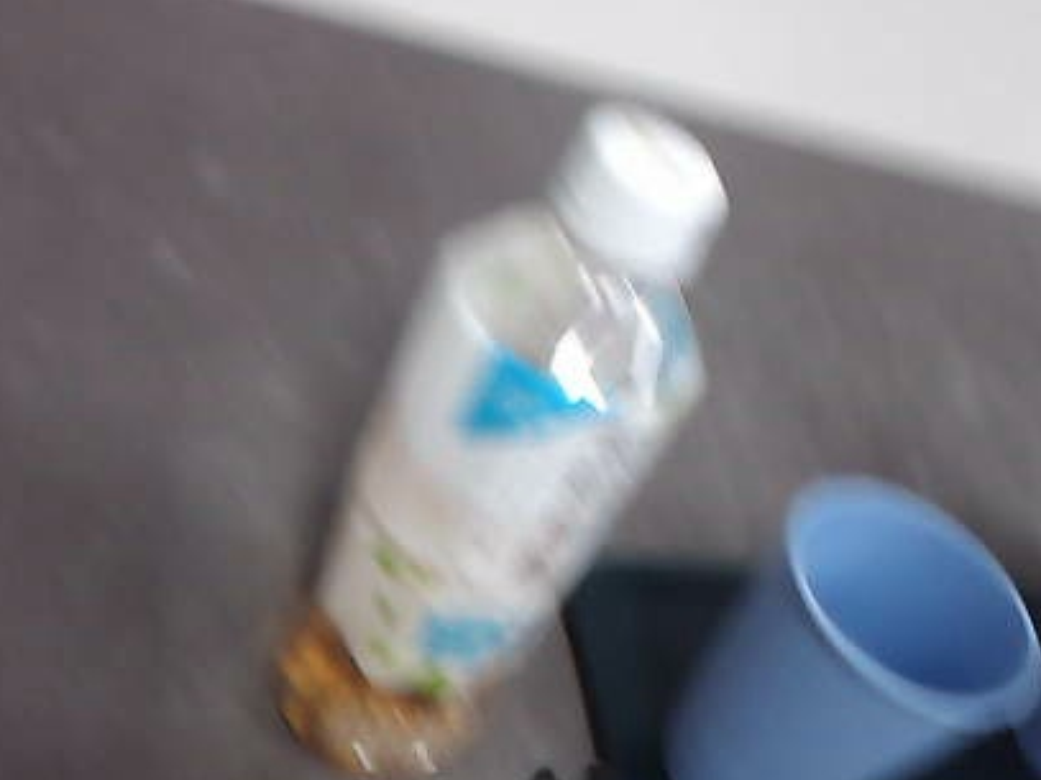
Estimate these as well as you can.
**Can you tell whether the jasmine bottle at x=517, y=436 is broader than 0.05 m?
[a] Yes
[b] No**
a

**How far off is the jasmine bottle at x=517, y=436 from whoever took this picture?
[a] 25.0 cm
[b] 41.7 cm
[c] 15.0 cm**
a

